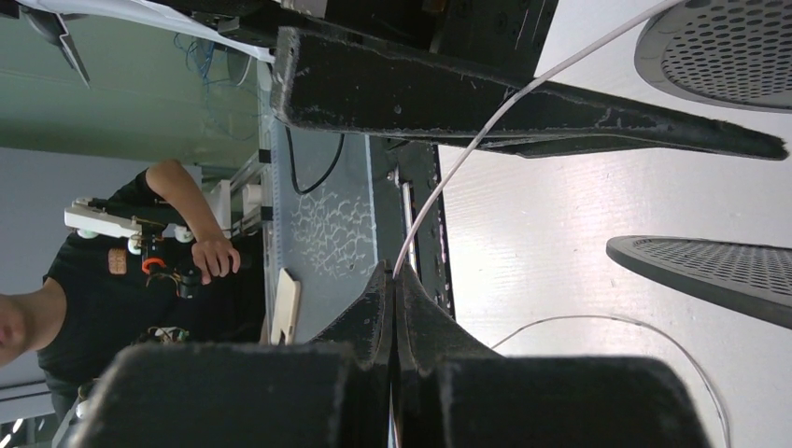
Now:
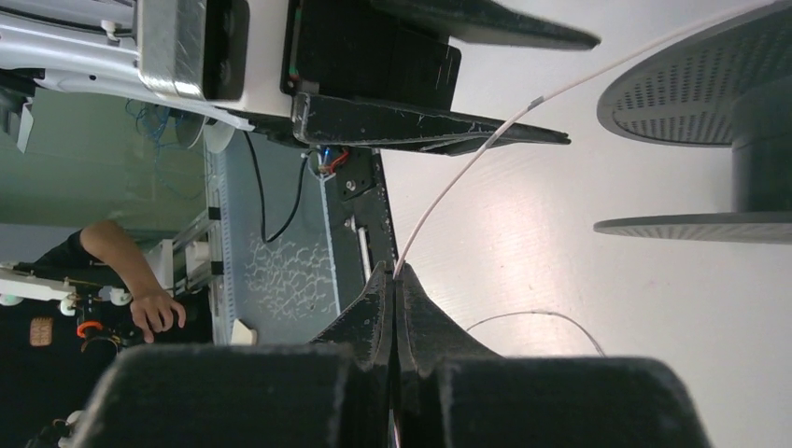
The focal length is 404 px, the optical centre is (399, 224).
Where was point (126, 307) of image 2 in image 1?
[188, 246]
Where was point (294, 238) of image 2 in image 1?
[337, 189]
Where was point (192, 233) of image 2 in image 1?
[246, 175]
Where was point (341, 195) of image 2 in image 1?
[385, 143]
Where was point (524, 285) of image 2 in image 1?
[604, 279]
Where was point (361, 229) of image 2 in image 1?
[406, 184]
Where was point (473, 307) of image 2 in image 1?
[531, 297]
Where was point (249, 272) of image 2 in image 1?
[295, 220]
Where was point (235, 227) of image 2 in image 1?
[283, 172]
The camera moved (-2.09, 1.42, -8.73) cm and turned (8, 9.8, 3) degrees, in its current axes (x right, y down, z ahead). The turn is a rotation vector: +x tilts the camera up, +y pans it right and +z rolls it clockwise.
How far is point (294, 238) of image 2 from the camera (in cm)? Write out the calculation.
Same point in image 1: (337, 189)
Lens distortion: small
Corrected for the turn = (337, 189) rotated by (-8, -9.8, -3) degrees = (263, 251)
Shift in x = 263 - 294 = -31 px
Pixels from centre = 263 - 399 = -136 px
Depth = (focal length * move right - pixels from centre * move ahead) / shift = (404 * (-2.09) - (-136) * (-8.73)) / (-31) = (-844.36 - 1187.28) / (-31) = -2031.64 / (-31) = 65.5 cm
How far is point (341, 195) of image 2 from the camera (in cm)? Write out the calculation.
Same point in image 1: (385, 143)
Lens distortion: small
Corrected for the turn = (385, 143) rotated by (-8, -9.8, -3) degrees = (313, 202)
Shift in x = 313 - 341 = -28 px
Pixels from centre = 313 - 399 = -86 px
Depth = (focal length * move right - pixels from centre * move ahead) / shift = (404 * (-2.09) - (-86) * (-8.73)) / (-28) = (-844.36 - 750.78) / (-28) = -1595.14 / (-28) = 57.0 cm
